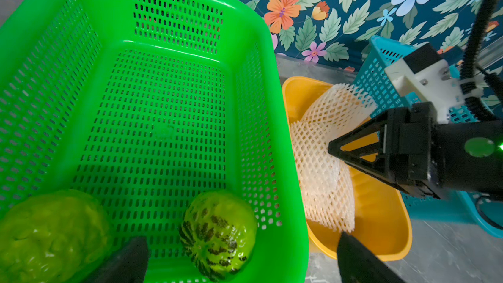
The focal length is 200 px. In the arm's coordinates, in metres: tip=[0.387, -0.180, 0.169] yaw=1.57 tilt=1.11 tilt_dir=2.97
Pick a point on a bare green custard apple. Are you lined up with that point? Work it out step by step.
Bare green custard apple: pixel (217, 231)
Spot straight below the gripper: (211, 261)
Error right in the picture ≈ 0.001 m
Error up in the picture ≈ 0.020 m
Picture right, in the arm's axes = (cos(yaw), sin(yaw)) = (cos(1.57), sin(1.57)) = (0.001, 1.000)
Picture up, in the arm's axes = (-sin(yaw), cos(yaw)) = (-1.000, 0.001)
Move = error right * picture right + error up * picture up = 0.001 * (0.001, 1.000) + 0.020 * (-1.000, 0.001) = (-0.020, 0.001) m
New position = tip + move = (0.387, -0.180) + (-0.020, 0.001) = (0.367, -0.179) m
Distance to move = sqrt((-0.020)^2 + 0.001^2) = 0.02002 m
Lined up (within 0.02 m)? 0.02002 >= 0.02, so no
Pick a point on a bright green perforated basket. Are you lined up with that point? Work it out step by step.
Bright green perforated basket: pixel (128, 104)
Spot straight below the gripper: (211, 261)
Error right in the picture ≈ -0.122 m
Error up in the picture ≈ 0.172 m
Picture right, in the arm's axes = (cos(yaw), sin(yaw)) = (cos(1.57), sin(1.57)) = (0.001, 1.000)
Picture up, in the arm's axes = (-sin(yaw), cos(yaw)) = (-1.000, 0.001)
Move = error right * picture right + error up * picture up = -0.122 * (0.001, 1.000) + 0.172 * (-1.000, 0.001) = (-0.172, -0.122) m
New position = tip + move = (0.387, -0.180) + (-0.172, -0.122) = (0.215, -0.302) m
Distance to move = sqrt((-0.172)^2 + (-0.122)^2) = 0.211 m
Lined up (within 0.02 m)? 0.211 >= 0.02, so no
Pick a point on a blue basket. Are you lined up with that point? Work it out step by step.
Blue basket: pixel (455, 204)
Spot straight below the gripper: (211, 261)
Error right in the picture ≈ 0.306 m
Error up in the picture ≈ 0.064 m
Picture right, in the arm's axes = (cos(yaw), sin(yaw)) = (cos(1.57), sin(1.57)) = (0.001, 1.000)
Picture up, in the arm's axes = (-sin(yaw), cos(yaw)) = (-1.000, 0.001)
Move = error right * picture right + error up * picture up = 0.306 * (0.001, 1.000) + 0.064 * (-1.000, 0.001) = (-0.064, 0.306) m
New position = tip + move = (0.387, -0.180) + (-0.064, 0.306) = (0.323, 0.126) m
Distance to move = sqrt((-0.064)^2 + 0.306^2) = 0.313 m
Lined up (within 0.02 m)? 0.313 >= 0.02, so no
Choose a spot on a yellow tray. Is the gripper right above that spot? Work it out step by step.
Yellow tray: pixel (383, 229)
Spot straight below the gripper: (211, 261)
Error right in the picture ≈ 0.232 m
Error up in the picture ≈ 0.040 m
Picture right, in the arm's axes = (cos(yaw), sin(yaw)) = (cos(1.57), sin(1.57)) = (0.001, 1.000)
Picture up, in the arm's axes = (-sin(yaw), cos(yaw)) = (-1.000, 0.001)
Move = error right * picture right + error up * picture up = 0.232 * (0.001, 1.000) + 0.040 * (-1.000, 0.001) = (-0.040, 0.232) m
New position = tip + move = (0.387, -0.180) + (-0.040, 0.232) = (0.347, 0.052) m
Distance to move = sqrt((-0.040)^2 + 0.232^2) = 0.235 m
Lined up (within 0.02 m)? 0.235 >= 0.02, so no
